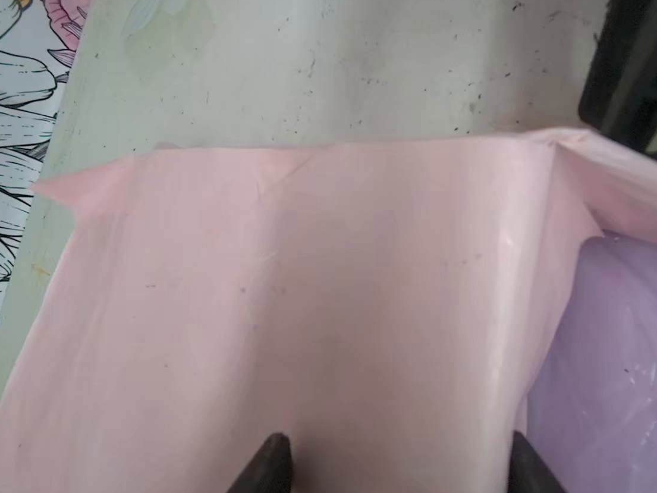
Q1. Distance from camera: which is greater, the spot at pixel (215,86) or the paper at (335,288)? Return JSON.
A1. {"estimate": "spot at pixel (215,86)"}

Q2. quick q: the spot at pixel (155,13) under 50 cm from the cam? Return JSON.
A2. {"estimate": true}

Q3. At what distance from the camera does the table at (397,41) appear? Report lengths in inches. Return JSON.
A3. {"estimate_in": 7.5}

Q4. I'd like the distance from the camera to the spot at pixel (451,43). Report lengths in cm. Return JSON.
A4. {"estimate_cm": 17.3}

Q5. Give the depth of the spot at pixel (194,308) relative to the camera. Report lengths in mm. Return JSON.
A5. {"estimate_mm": 130}

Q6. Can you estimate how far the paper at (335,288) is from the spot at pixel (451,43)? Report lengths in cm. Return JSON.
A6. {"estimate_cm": 13.3}

